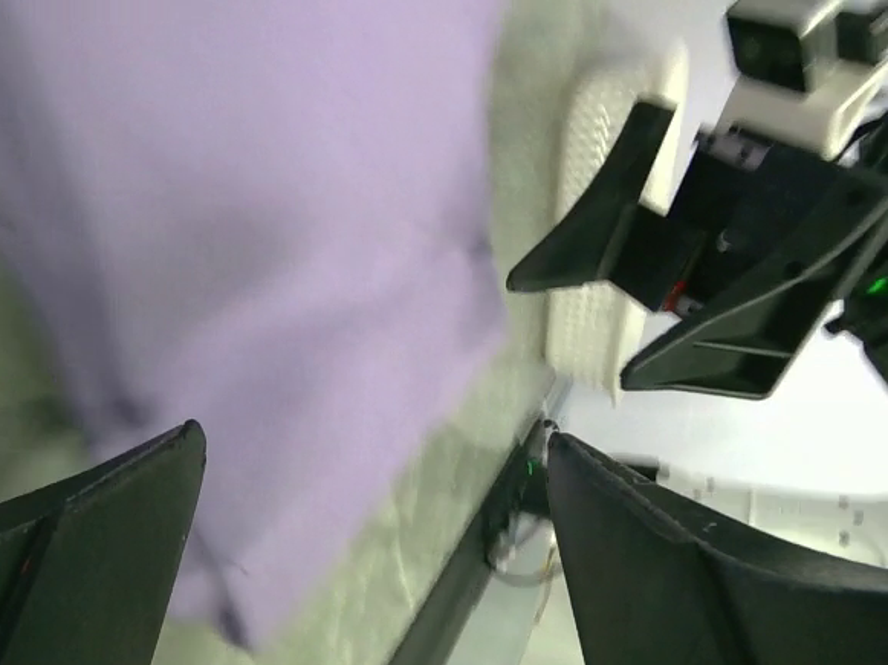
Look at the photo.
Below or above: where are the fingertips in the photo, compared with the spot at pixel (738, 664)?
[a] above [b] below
a
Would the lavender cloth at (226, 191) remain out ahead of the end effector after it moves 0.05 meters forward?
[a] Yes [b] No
a
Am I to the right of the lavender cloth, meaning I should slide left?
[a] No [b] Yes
b
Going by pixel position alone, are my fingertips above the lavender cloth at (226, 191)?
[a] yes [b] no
b
